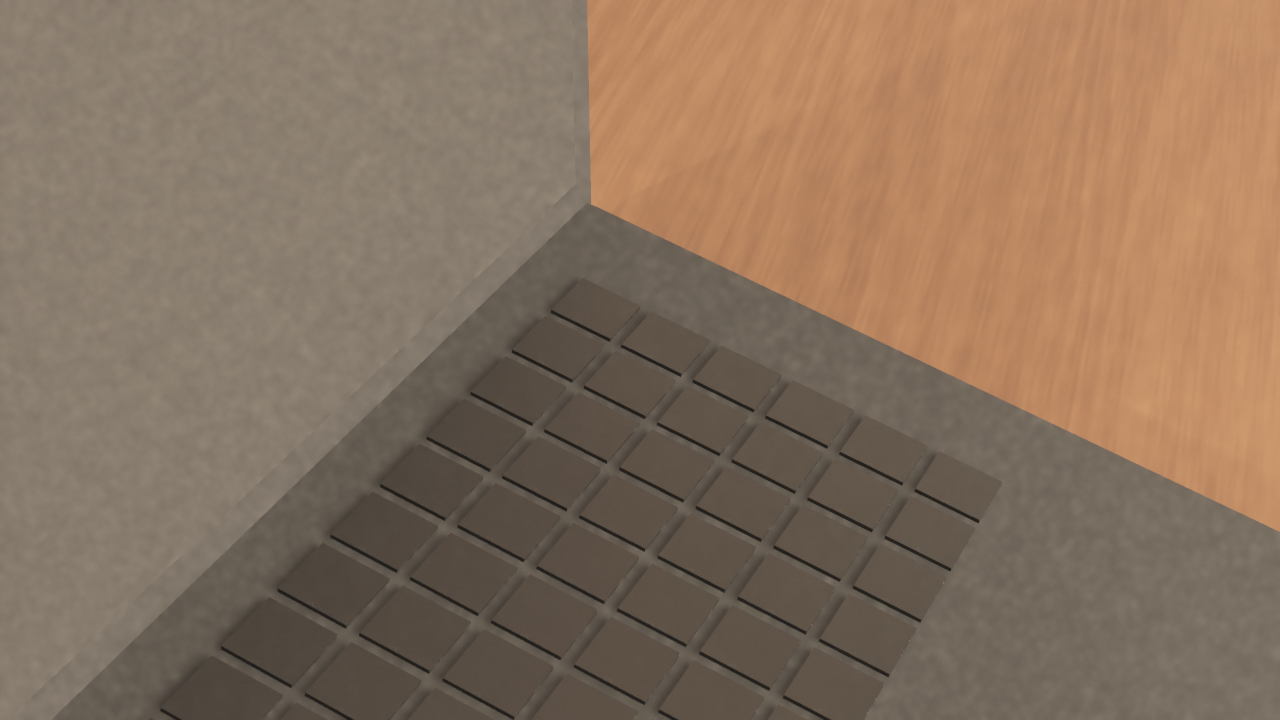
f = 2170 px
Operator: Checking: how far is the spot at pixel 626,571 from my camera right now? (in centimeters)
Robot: 45.0
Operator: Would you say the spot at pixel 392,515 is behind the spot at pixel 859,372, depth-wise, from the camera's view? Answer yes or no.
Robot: no
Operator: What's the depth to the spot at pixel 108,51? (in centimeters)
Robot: 35.9
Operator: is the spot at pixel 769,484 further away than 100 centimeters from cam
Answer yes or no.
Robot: no
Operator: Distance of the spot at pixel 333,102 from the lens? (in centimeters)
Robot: 42.7
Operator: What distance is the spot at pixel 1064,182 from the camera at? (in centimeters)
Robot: 62.8
